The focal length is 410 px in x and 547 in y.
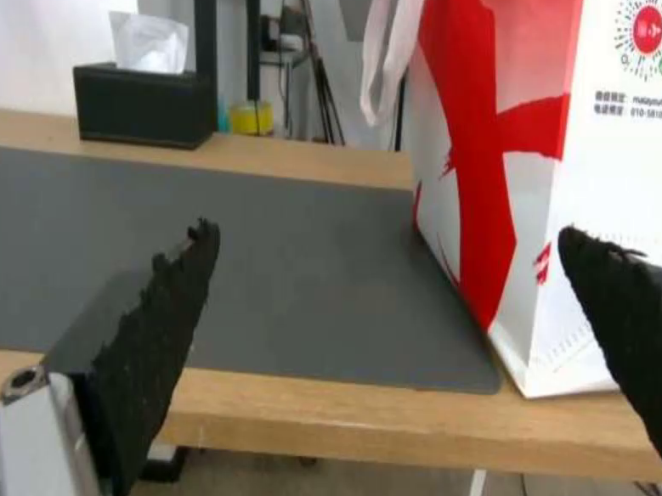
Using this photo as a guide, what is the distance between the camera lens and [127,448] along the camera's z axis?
83 millimetres

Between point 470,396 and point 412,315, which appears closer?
point 470,396

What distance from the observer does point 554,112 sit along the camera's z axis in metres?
0.249

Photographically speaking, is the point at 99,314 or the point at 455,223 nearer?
the point at 99,314

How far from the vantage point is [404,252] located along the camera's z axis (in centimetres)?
47.0

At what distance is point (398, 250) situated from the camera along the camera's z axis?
1.552ft

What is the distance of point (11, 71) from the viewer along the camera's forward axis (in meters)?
0.868

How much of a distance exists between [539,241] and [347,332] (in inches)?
6.24

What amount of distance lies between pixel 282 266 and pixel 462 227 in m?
0.188

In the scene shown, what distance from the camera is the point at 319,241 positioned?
1.574 ft

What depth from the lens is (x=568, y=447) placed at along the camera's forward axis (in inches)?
10.46

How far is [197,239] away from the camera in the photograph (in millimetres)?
114

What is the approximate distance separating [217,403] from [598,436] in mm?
260

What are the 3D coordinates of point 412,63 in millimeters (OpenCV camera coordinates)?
(75, -128, 372)

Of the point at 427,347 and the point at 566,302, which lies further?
the point at 427,347

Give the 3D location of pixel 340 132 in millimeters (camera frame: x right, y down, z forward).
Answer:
(60, -590, 2772)
